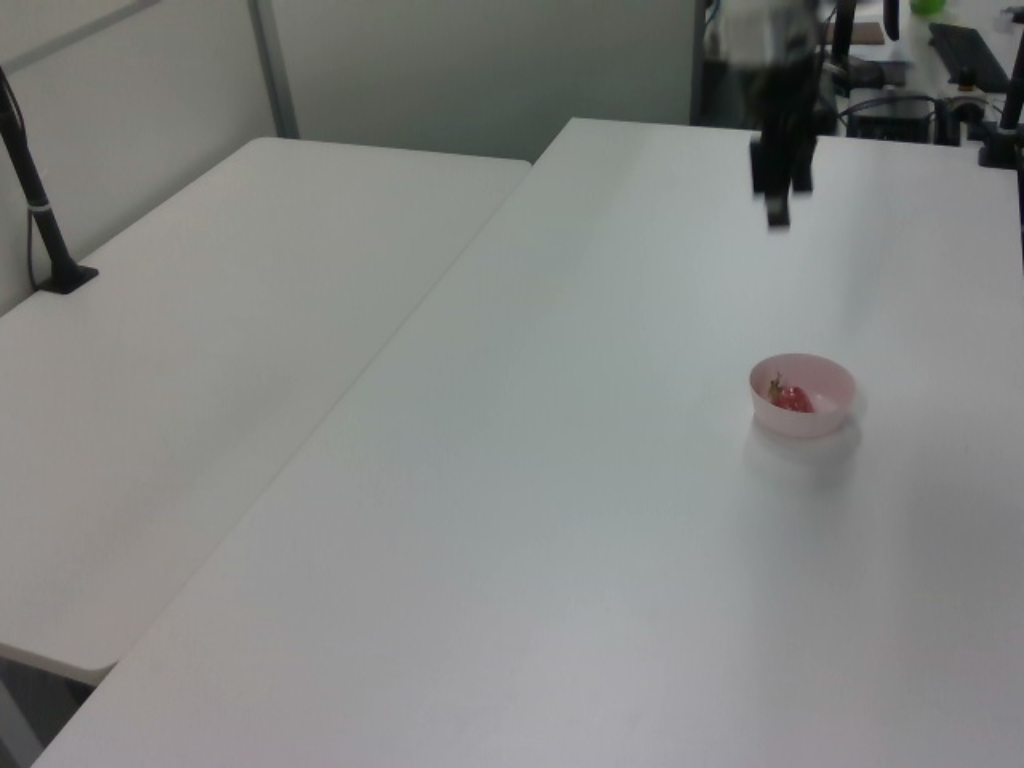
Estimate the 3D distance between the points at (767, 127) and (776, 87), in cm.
3.9
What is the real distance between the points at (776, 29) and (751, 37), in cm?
2.4
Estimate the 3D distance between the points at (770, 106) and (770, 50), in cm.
5.5
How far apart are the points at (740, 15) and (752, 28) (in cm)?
1.7
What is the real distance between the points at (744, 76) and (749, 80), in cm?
0.9
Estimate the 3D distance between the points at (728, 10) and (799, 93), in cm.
10.3
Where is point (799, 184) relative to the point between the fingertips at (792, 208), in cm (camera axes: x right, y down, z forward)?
1.5, -3.1, 2.8
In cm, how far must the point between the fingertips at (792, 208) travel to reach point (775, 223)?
5.8
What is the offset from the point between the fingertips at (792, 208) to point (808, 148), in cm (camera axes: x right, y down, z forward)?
1.4, -6.2, -0.9
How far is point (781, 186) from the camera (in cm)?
94.3
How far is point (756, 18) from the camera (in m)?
0.893
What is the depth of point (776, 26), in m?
0.891
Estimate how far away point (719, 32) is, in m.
0.972
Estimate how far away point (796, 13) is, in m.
0.886
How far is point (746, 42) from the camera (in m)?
0.912
